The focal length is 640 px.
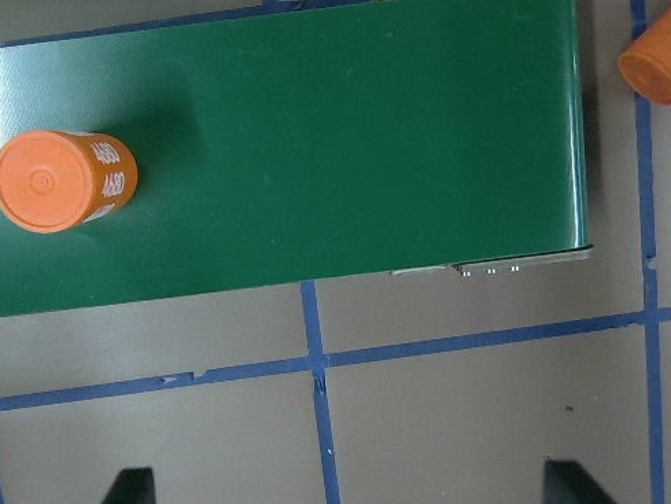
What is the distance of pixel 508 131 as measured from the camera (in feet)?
1.20

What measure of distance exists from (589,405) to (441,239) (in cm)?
19.9

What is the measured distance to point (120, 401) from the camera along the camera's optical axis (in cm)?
44.8

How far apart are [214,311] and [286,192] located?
0.403 feet

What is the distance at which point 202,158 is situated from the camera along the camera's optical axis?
0.36 metres

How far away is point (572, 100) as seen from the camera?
1.197 feet

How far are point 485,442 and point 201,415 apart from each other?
20.7cm

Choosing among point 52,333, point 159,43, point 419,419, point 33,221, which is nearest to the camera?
point 33,221

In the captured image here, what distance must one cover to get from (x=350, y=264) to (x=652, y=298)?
234 mm

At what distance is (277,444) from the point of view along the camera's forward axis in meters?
0.46

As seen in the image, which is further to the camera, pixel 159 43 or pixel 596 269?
pixel 596 269

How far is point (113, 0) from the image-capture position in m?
0.40

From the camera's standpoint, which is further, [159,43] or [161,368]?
[161,368]

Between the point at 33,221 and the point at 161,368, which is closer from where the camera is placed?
the point at 33,221

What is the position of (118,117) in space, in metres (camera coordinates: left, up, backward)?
(0.121, 0.075, -0.349)

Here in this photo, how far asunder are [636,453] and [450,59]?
12.77 inches

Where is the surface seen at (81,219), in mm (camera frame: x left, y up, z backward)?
(118, 15, -292)

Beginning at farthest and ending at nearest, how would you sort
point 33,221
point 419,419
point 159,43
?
1. point 419,419
2. point 159,43
3. point 33,221

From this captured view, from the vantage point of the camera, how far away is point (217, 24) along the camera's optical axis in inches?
13.53

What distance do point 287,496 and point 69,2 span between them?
373mm

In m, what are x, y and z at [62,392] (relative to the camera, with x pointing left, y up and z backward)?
(0.194, -0.100, -0.443)

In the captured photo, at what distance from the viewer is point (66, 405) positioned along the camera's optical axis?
1.461ft

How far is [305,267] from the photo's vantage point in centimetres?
36.7
